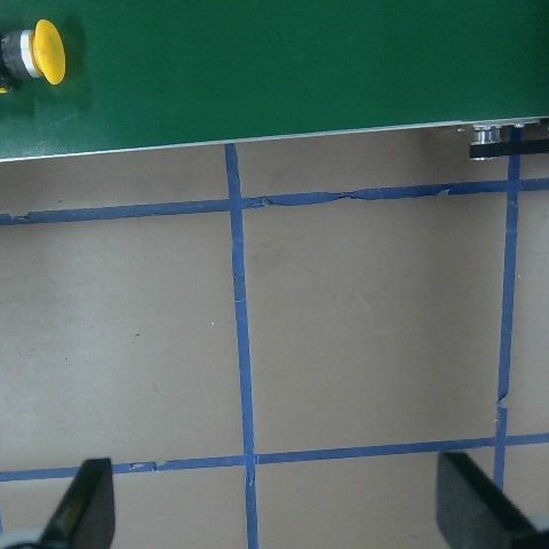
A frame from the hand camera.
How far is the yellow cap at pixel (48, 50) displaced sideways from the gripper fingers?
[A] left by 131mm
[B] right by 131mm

A

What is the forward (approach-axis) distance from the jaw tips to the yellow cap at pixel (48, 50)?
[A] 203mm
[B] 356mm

A

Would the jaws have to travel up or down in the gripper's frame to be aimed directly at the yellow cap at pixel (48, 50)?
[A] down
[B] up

B

